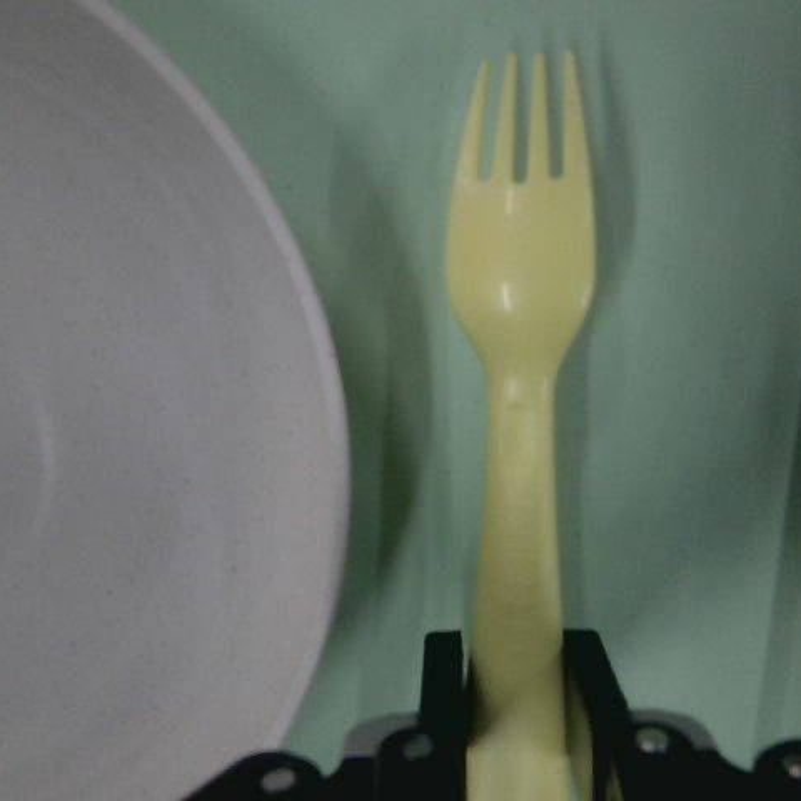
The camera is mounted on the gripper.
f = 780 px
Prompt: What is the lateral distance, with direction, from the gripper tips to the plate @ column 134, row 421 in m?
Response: left: 0.078

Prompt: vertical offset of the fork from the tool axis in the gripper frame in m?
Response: up: 0.090

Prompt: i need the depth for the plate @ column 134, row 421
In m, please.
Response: 0.159

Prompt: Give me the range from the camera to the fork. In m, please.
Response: 0.145

